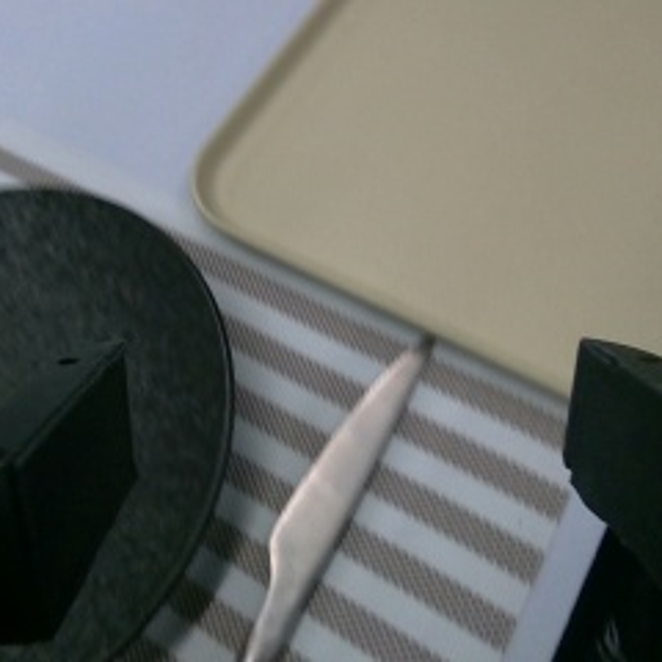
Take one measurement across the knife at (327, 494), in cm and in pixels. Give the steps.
Real size ~ 2.1 cm
Edge pixels: (302, 482), (356, 509)
Size in the image = sqrt((356 - 302)**2 + (509 - 482)**2) = 60 px
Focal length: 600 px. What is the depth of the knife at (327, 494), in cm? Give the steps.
Depth = focal length * real size / size in the image = 600 * 2.1 / 60 = 21.0 cm
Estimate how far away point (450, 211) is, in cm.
25.2
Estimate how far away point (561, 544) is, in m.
0.197
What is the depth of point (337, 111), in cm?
28.2
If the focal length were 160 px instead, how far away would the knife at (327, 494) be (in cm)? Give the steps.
Depth = focal length * real size / size in the image = 160 * 2.1 / 60 = 5.6 cm
